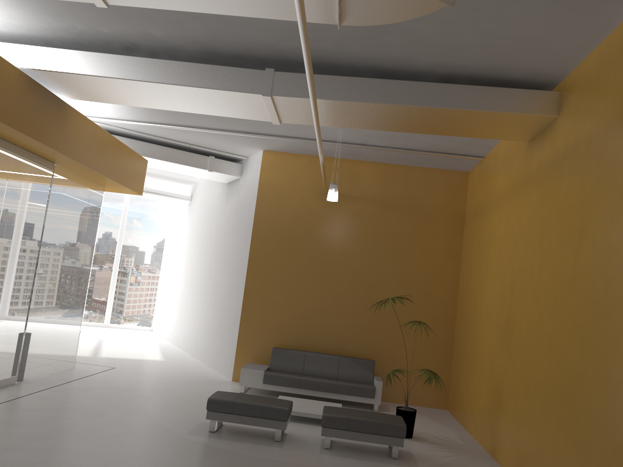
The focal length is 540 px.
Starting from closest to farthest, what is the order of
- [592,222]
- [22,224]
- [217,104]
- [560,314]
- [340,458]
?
[592,222], [560,314], [340,458], [217,104], [22,224]

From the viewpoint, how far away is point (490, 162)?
8843 mm

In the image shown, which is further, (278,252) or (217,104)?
(278,252)

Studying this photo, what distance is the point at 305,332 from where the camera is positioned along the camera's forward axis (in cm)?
1021

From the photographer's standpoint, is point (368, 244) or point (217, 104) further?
point (368, 244)

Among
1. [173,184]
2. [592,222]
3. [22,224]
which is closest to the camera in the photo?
[592,222]

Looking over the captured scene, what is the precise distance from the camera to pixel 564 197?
18.3ft

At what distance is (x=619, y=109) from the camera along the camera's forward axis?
4.62m

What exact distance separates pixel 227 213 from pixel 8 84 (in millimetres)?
6331

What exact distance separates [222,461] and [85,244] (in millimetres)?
5376

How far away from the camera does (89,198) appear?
935cm

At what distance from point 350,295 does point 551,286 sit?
495cm

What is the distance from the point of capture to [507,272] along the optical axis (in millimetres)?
7261

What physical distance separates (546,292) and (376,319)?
4666mm

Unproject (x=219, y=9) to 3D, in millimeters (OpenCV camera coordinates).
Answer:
(-781, -1913, 4604)

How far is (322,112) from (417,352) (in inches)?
212

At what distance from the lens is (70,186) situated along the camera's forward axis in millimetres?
8699

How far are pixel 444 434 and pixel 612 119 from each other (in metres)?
5.16

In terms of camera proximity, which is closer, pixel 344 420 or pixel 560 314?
pixel 560 314

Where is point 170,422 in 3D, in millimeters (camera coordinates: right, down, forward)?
(-1770, 2374, 6780)

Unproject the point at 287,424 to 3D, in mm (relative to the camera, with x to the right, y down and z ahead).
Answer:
(-297, 2365, 6669)

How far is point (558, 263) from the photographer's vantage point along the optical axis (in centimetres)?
556

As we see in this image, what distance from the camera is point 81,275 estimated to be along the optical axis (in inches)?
369
